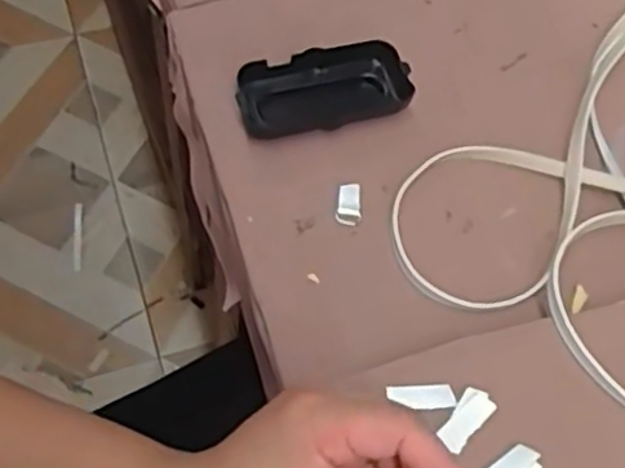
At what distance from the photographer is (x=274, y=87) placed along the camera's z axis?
52.6cm

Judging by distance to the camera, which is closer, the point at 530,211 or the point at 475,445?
the point at 475,445

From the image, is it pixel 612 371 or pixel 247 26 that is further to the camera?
pixel 247 26

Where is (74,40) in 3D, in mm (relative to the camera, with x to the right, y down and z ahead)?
(-400, -325, 1353)

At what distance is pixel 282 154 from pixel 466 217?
0.125m

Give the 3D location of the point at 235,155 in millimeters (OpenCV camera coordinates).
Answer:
(-49, -50, 515)

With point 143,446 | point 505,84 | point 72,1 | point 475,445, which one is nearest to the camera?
point 143,446

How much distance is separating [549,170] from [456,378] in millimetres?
166

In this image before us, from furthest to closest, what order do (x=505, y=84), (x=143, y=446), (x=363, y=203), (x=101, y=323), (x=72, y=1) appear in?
(x=72, y=1) > (x=101, y=323) > (x=505, y=84) > (x=363, y=203) > (x=143, y=446)

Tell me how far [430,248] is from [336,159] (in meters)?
0.083

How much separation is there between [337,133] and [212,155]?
0.271ft

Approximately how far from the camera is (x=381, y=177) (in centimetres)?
50.9

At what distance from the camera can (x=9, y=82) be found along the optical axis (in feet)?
4.287

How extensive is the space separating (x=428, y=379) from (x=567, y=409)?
0.254 ft

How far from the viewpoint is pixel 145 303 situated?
1.177m

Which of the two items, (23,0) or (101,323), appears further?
(23,0)

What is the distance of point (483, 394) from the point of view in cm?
43.0

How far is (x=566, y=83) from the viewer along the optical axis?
0.550 meters

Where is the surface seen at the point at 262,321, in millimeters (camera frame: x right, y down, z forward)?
(-29, 51, 471)

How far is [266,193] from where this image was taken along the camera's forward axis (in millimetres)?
500

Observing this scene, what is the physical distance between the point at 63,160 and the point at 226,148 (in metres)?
0.805

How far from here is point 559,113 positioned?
53.6 cm

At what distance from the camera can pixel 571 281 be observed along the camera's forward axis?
491 mm
